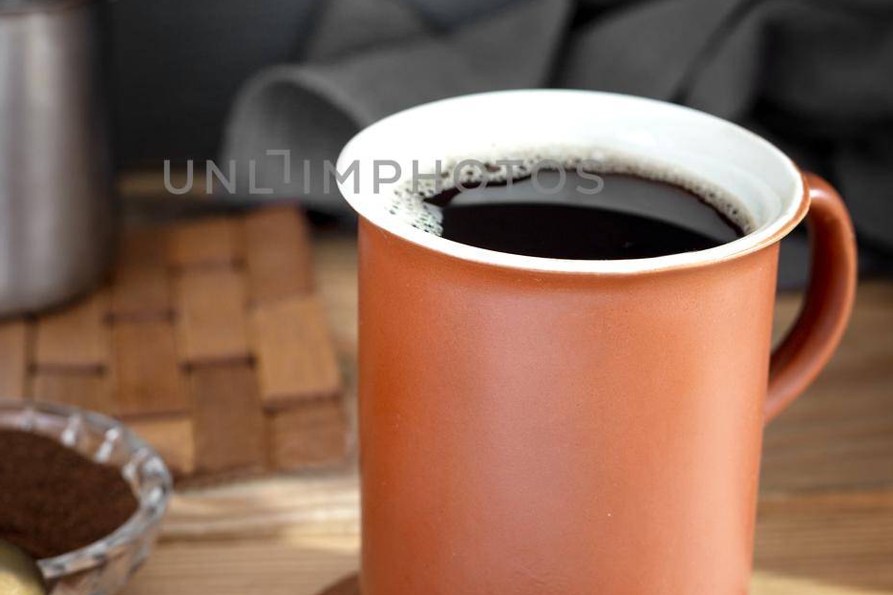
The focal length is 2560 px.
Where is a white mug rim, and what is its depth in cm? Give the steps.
Pixel: (534, 102)
Opposite edges: (337, 161), (805, 189)
Span in pixels = √((805 - 337)² + (189 - 161)²) = 469 px
Actual span ≈ 8.4 cm
Distance = focal length × actual span / span in pixels = 2560 × 8.4 / 469 = 45.9 cm
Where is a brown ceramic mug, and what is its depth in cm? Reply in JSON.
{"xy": [573, 426], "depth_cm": 42.8}
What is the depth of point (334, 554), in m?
0.52
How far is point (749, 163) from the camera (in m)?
0.46
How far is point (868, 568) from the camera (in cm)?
51.8
